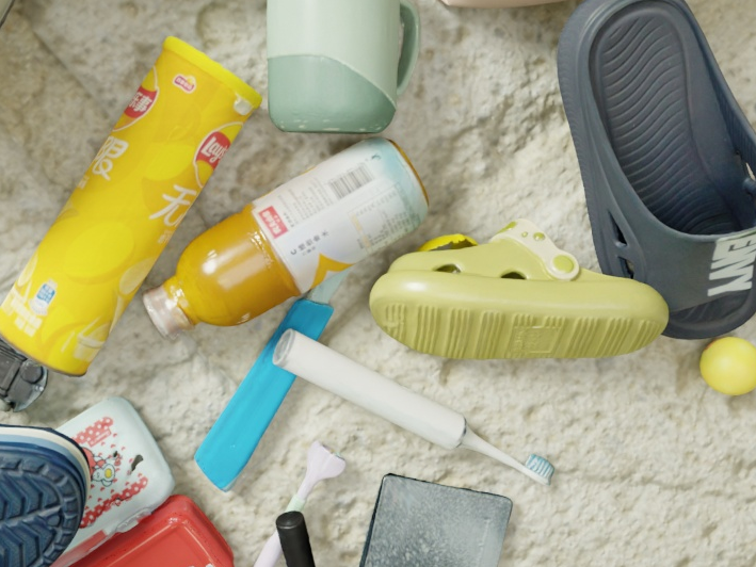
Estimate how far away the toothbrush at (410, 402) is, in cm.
66.2
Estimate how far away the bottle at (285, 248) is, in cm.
62.8
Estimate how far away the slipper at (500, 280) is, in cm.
64.6
